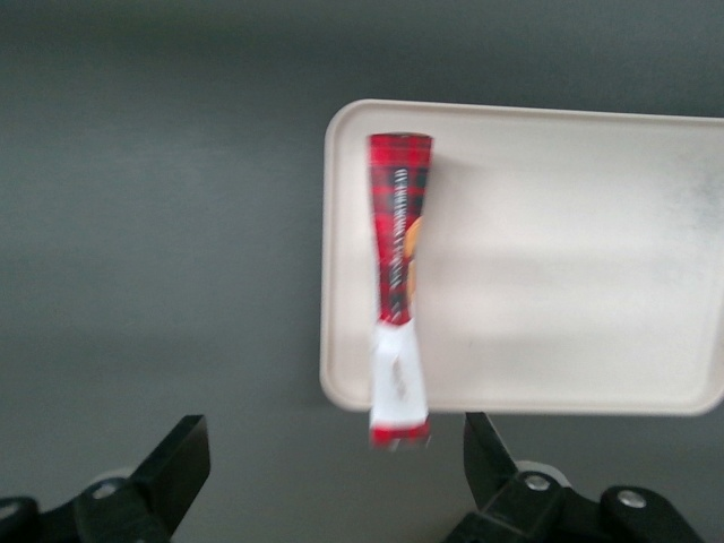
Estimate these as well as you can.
(1) distance from camera to point column 154, row 472?
Solution: About 113 mm
(2) distance from camera to point column 514, row 189?
Solution: About 358 mm
(3) distance from camera to point column 669, row 171?
Solution: About 360 mm
(4) distance from camera to point column 567, row 303?
Solution: About 376 mm
(5) distance from camera to point column 541, row 459?
Solution: About 404 mm
